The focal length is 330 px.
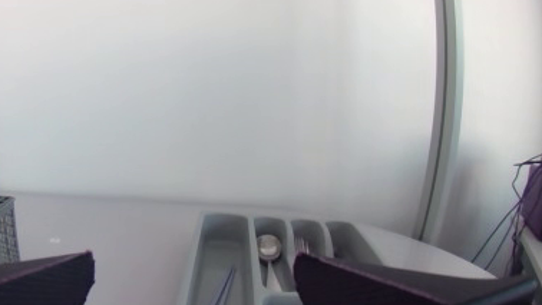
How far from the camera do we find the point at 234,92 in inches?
30.48

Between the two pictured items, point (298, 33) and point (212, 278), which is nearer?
point (212, 278)

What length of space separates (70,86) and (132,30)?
0.675ft

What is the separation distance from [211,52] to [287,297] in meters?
0.592

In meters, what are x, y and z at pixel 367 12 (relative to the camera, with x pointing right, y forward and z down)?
(0.284, 0.823, -0.385)

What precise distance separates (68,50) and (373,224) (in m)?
0.955

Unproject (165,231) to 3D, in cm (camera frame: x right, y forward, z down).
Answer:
(-19.7, 58.3, 15.0)

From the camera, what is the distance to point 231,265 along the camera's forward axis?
484 millimetres

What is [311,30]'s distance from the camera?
0.796 meters

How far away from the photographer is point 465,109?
3.052 feet

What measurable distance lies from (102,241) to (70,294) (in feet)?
1.635

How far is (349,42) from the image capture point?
2.700 feet

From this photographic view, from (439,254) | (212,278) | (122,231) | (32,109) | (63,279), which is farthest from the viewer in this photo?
(32,109)

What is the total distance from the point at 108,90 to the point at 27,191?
0.354 meters

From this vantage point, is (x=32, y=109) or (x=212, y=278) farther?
(x=32, y=109)

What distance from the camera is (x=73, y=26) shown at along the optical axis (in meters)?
0.653

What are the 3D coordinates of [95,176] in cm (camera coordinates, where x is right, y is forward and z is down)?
(-43.1, 72.3, 5.7)

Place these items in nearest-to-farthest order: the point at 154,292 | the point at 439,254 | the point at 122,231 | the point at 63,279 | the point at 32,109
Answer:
the point at 63,279 → the point at 154,292 → the point at 122,231 → the point at 439,254 → the point at 32,109

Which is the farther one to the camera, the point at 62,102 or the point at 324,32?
the point at 324,32

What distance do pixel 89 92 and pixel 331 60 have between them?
0.612m

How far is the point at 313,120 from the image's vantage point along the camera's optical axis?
0.832m

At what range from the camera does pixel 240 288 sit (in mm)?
420

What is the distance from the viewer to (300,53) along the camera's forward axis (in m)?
0.798
